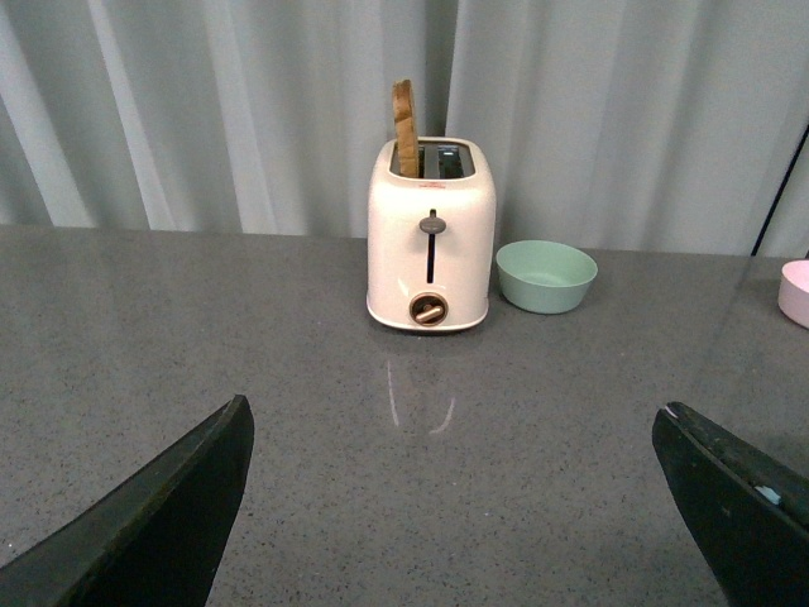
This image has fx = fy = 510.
The pink bowl seen at (793, 296) is the destination. Which way should the cream toaster be pushed: left or right? -> right
Is the 7 inches finger gap wide enough to fit the cream toaster? -> yes
the spot where the mint-green bowl seen at (544, 290) is: what camera-relative move (left/right, up/down, forward/back) gets the pink bowl seen at (793, 296) there? Report lengths in inches. -> left by 11.9, then up by 0.2, then back by 0.9
